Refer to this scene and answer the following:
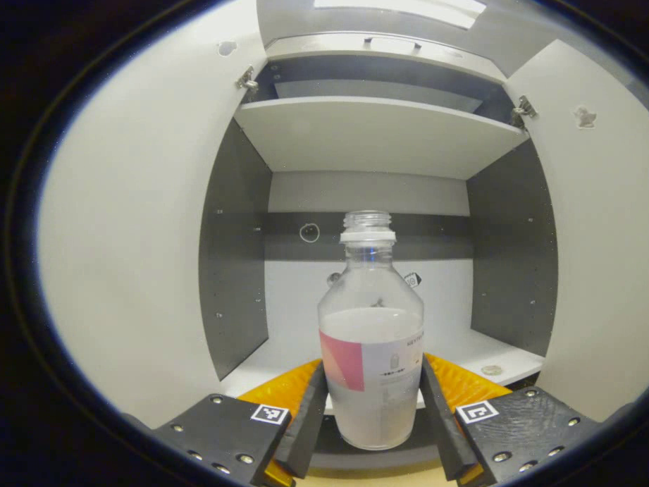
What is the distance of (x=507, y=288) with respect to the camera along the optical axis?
0.33m

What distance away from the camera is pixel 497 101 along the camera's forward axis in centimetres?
28.8

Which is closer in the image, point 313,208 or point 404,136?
point 404,136

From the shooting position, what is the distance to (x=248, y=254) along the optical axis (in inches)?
16.12

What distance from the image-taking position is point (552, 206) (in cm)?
20.8

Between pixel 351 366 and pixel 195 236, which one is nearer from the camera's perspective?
pixel 351 366

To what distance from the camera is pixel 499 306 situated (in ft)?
1.16

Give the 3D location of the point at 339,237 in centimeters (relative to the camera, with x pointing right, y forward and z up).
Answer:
(3.2, 49.4, 1.6)

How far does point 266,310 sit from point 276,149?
1.290ft

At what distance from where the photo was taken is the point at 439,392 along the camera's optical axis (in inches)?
2.93

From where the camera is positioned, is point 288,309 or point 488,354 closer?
point 488,354

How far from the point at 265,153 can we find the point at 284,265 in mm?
276

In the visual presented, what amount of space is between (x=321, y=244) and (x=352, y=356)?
405 millimetres

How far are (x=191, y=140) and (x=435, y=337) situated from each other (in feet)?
2.05

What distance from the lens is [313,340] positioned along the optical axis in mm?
465

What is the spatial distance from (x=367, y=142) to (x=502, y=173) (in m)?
0.30

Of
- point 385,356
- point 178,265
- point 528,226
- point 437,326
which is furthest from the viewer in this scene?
point 437,326

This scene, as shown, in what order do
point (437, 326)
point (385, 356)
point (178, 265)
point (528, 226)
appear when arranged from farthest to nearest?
point (437, 326) > point (528, 226) > point (178, 265) > point (385, 356)

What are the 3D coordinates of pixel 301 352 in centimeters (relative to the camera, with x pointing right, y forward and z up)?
(-5.6, 41.7, -25.2)

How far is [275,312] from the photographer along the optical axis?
18.91 inches

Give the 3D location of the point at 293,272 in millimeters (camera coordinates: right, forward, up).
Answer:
(-69, 488, -71)

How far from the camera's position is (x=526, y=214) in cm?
28.2

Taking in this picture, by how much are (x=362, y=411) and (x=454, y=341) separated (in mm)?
440
